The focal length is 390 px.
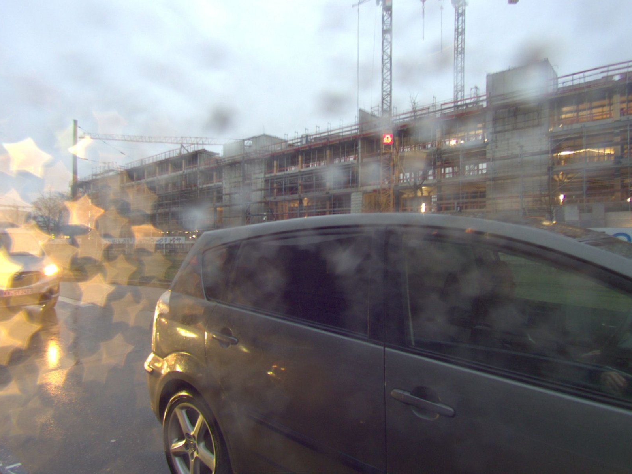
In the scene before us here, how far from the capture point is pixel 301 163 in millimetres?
60482

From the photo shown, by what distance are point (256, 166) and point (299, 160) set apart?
32.0 ft

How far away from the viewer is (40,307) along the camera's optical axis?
290 inches

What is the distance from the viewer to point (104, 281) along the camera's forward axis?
516 inches

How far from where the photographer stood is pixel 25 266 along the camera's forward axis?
7417 millimetres

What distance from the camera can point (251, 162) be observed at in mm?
66464

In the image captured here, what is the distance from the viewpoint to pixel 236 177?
230 ft

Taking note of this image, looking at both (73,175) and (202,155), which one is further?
(202,155)

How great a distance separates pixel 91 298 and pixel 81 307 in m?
1.58

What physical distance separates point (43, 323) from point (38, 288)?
679mm

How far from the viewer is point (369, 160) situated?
52688 millimetres

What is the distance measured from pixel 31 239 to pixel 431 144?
30.5 feet

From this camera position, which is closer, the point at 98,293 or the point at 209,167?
the point at 98,293

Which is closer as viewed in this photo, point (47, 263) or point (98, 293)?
point (47, 263)

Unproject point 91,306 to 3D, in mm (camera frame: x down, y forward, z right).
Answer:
(1517, 8626, -5076)

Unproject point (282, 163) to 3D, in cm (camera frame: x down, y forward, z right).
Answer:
(-1251, 6853, -585)

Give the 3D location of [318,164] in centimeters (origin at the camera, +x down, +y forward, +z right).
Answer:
(-1050, 5837, 30)

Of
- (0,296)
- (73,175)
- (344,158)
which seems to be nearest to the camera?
(0,296)

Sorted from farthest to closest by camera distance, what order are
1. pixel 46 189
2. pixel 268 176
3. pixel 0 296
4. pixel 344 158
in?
pixel 268 176 > pixel 344 158 > pixel 46 189 > pixel 0 296

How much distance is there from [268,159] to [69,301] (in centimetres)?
5750

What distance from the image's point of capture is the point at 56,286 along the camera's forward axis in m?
7.74

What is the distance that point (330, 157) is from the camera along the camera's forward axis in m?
57.2

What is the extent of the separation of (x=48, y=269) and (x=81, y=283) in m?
6.06
